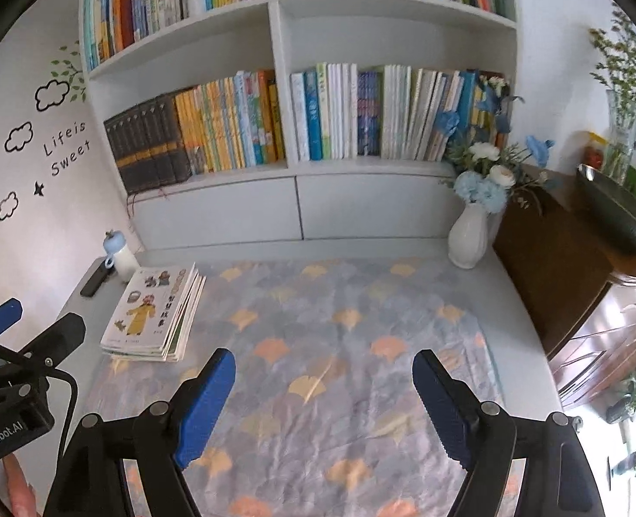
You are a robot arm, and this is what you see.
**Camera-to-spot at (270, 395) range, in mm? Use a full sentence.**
Seen from the camera, the spot at (270, 395) lies at a depth of 367 mm.

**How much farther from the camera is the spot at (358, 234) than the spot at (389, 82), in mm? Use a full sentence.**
The spot at (358, 234) sits deeper in the scene than the spot at (389, 82), by 200 mm.

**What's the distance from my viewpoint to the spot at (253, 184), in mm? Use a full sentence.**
The spot at (253, 184) appears at a camera distance of 586 mm.

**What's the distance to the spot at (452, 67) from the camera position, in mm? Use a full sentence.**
The camera is separated from the spot at (452, 67) by 543 mm.

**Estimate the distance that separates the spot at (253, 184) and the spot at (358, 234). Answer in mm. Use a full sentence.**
The vector from the spot at (253, 184) to the spot at (358, 234) has a length of 280 mm.

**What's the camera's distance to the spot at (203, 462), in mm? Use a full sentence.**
The camera's distance to the spot at (203, 462) comes out to 278 mm.

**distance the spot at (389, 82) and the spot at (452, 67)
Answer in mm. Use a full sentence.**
Going straight from the spot at (389, 82) to the spot at (452, 67) covers 293 mm.

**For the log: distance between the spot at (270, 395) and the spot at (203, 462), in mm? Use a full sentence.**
The distance from the spot at (270, 395) to the spot at (203, 462) is 154 mm.

